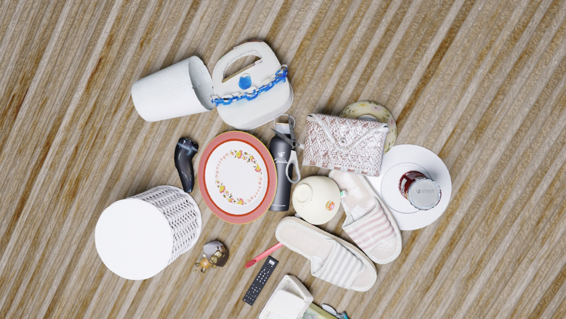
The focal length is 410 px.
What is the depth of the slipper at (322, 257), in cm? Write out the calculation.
Edges: (274, 232), (375, 280)
True span parallel to the image plane ~ 27.1 cm
Span in pixels = sqrt((375 - 274)**2 + (280 - 232)**2) = 112 px
Depth = focal length * true span / span in pixels = 410 * 27.1 / 112 = 99.2 cm
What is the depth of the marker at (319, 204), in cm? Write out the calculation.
Edges: (292, 195), (346, 195)
True span parallel to the image plane ~ 13.2 cm
Span in pixels = 346 - 292 = 54 px
Depth = focal length * true span / span in pixels = 410 * 13.2 / 54 = 100.2 cm
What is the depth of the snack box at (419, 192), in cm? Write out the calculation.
Edges: (401, 175), (436, 205)
True span parallel to the image plane ~ 10.1 cm
Span in pixels = sqrt((436 - 401)**2 + (205 - 175)**2) = 46 px
Depth = focal length * true span / span in pixels = 410 * 10.1 / 46 = 90.0 cm
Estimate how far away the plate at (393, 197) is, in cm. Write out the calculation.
Edges: (390, 149), (437, 219)
True span parallel to the image plane ~ 20.2 cm
Span in pixels = sqrt((437 - 390)**2 + (219 - 149)**2) = 84 px
Depth = focal length * true span / span in pixels = 410 * 20.2 / 84 = 98.6 cm
